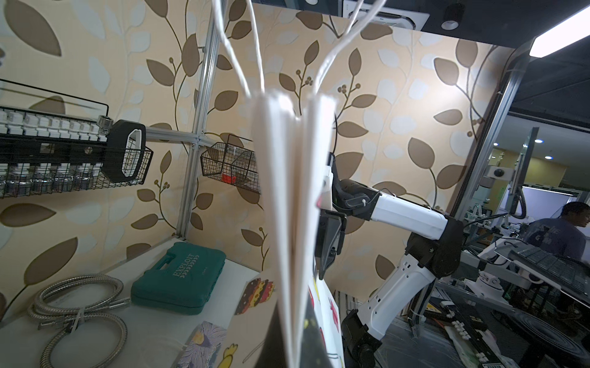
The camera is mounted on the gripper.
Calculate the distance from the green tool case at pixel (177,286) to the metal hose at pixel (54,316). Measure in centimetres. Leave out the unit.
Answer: 23.4
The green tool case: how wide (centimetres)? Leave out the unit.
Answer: 19.3
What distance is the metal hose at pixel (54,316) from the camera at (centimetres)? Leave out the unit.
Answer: 44.8
